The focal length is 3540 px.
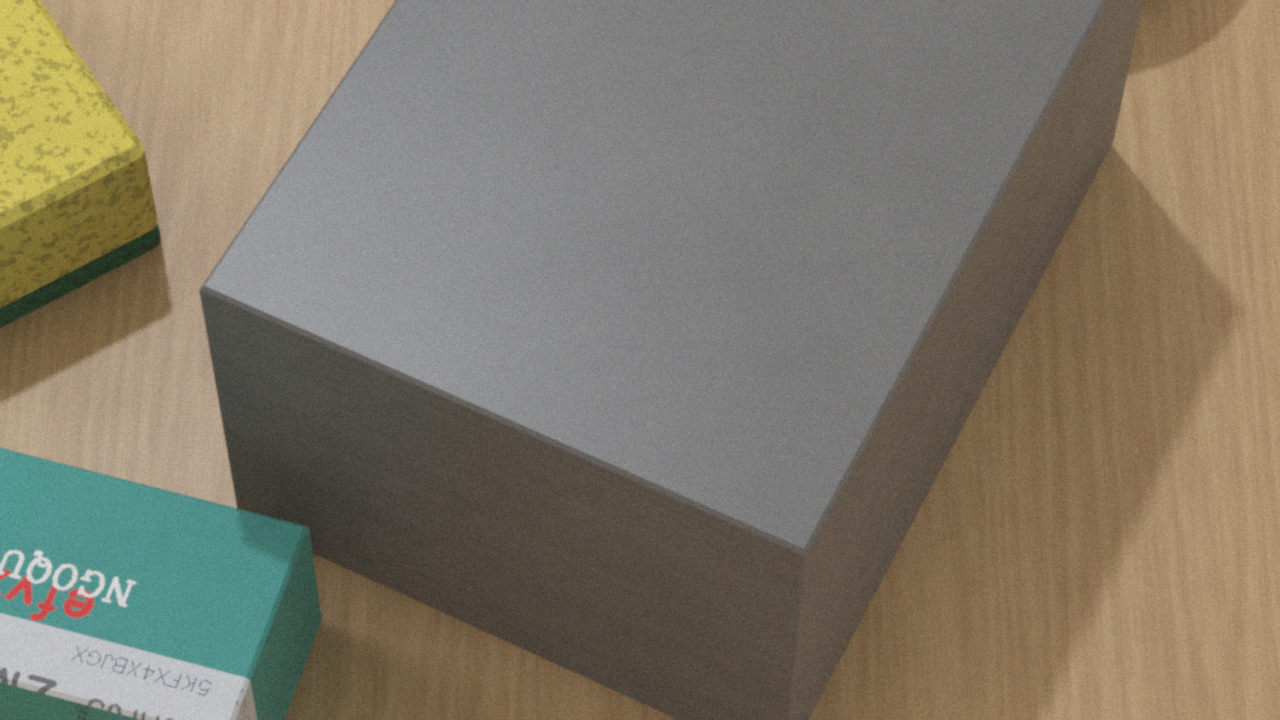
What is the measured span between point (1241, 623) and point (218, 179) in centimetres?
24.0

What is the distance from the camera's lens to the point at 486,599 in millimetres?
702

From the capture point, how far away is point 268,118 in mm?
782

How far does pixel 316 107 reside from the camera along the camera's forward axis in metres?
0.783

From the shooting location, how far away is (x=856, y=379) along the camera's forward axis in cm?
64.4

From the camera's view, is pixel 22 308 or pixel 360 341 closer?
pixel 360 341

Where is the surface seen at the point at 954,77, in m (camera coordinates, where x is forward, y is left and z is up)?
(0.680, -0.060, 0.054)

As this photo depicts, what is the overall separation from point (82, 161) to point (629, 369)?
148 mm

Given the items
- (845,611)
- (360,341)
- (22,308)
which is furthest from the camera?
(22,308)

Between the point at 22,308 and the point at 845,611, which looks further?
the point at 22,308

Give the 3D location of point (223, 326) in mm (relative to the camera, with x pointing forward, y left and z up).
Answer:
(661, 78, 6)

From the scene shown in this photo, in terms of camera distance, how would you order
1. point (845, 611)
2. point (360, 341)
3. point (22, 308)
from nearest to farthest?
point (360, 341) < point (845, 611) < point (22, 308)

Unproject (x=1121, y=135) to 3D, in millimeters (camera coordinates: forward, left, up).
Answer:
(782, -106, 50)

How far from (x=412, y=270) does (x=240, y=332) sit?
0.035 metres

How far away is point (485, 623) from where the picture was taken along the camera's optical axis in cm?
71.1

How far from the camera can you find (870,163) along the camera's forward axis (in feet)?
2.195

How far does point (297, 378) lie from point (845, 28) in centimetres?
12.6

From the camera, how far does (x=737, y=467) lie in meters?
0.634

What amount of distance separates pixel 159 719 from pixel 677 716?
106 mm

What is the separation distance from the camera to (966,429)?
0.741 metres

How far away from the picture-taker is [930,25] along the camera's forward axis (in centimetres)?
68.7

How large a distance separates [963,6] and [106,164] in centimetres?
18.0

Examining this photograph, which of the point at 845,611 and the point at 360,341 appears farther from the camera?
the point at 845,611
